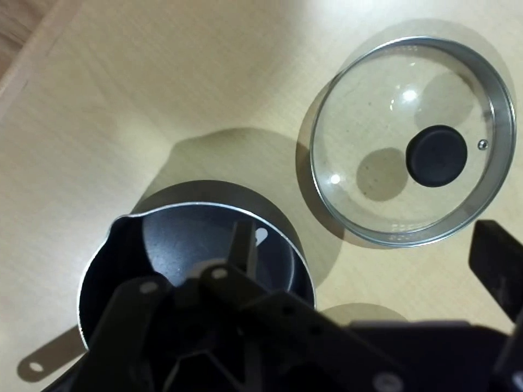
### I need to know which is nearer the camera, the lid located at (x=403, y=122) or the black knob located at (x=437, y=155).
The black knob.

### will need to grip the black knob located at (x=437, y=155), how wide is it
Approximately 2.1 inches.

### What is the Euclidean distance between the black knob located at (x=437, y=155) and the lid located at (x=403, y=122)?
Approximately 3.2 inches.

